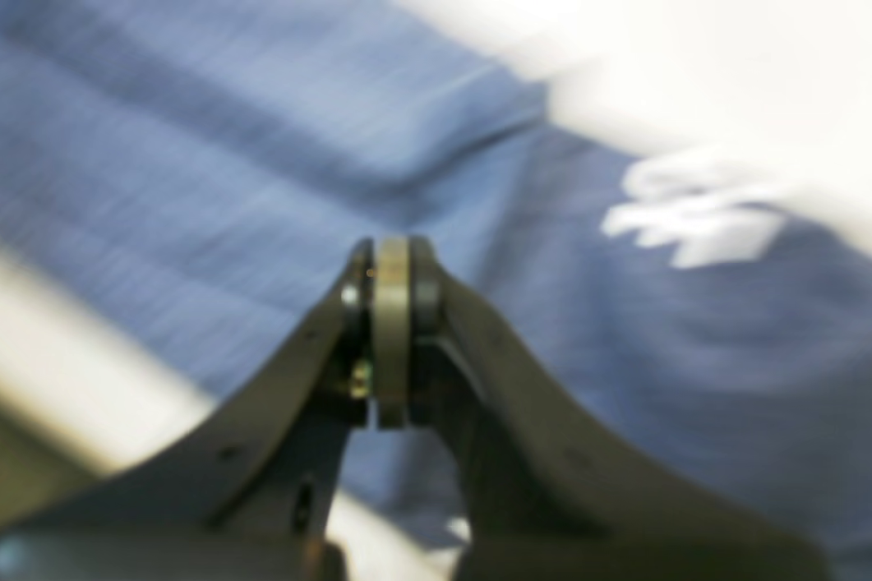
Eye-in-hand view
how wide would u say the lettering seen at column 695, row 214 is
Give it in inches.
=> roughly 2.4 in
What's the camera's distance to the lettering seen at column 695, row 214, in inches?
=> The lettering seen at column 695, row 214 sits about 6.8 in away.
